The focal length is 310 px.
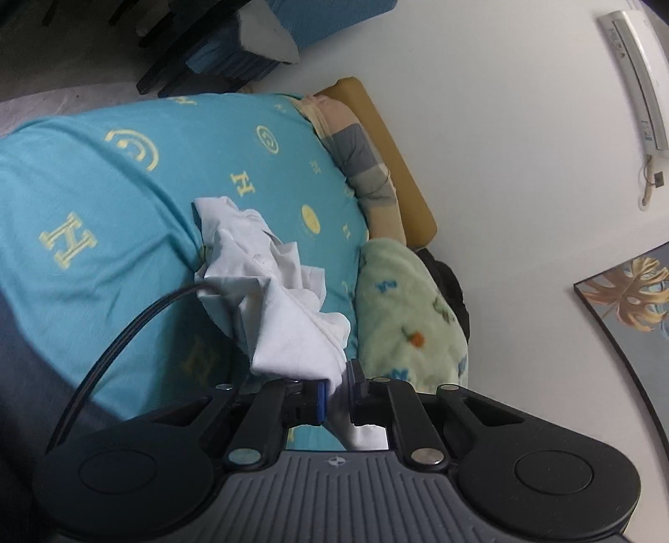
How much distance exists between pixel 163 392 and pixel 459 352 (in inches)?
25.87

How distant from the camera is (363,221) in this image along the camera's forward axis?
1.008m

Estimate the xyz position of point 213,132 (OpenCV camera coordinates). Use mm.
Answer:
(-204, -258, 435)

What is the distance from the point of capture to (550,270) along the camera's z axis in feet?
4.203

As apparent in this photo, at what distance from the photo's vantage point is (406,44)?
40.43 inches

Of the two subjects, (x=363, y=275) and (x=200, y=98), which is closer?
(x=200, y=98)

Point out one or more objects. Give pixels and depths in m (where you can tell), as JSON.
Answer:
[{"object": "green blanket", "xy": [408, 322], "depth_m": 0.667}, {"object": "bed", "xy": [105, 217], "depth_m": 0.231}, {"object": "crumpled white shirt", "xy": [268, 288]}]

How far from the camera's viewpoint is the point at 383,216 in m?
1.013

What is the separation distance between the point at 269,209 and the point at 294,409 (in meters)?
0.468

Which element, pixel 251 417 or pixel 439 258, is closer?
pixel 251 417

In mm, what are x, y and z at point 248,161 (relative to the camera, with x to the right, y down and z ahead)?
(-158, -226, 504)

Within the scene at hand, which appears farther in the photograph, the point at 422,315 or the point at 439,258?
the point at 439,258

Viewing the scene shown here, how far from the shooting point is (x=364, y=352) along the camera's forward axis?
0.657 m

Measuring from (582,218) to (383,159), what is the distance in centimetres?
107.8

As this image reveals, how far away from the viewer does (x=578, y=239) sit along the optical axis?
1249mm

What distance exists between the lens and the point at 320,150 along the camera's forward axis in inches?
33.90

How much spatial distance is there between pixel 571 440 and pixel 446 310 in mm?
705

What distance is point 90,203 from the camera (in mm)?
219
